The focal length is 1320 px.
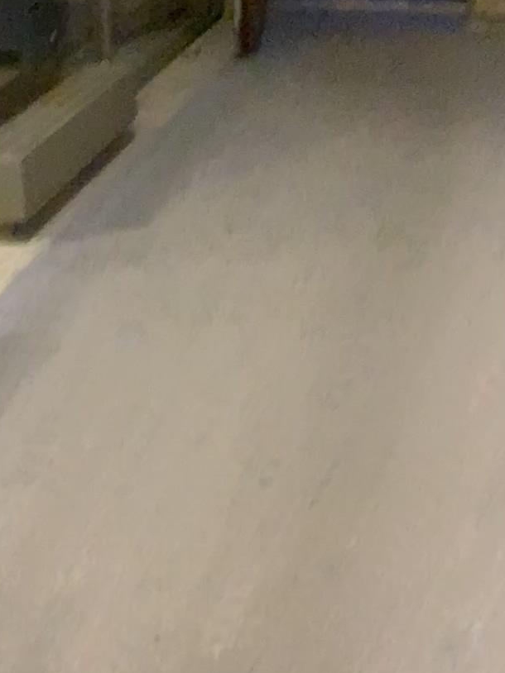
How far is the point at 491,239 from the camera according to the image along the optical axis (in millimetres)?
3865

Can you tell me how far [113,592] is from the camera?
2.42 m

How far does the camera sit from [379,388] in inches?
122

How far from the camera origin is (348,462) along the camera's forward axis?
2814mm

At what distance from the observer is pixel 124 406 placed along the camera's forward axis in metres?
3.00

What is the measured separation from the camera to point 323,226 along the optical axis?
3947 mm

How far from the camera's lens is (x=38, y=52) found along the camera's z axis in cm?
482

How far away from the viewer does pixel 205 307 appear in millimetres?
3462

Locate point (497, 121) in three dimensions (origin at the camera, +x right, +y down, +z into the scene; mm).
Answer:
(896, -788, 4816)

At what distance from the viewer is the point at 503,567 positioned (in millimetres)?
2501

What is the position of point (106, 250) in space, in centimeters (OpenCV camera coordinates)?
(-42, -25, 379)
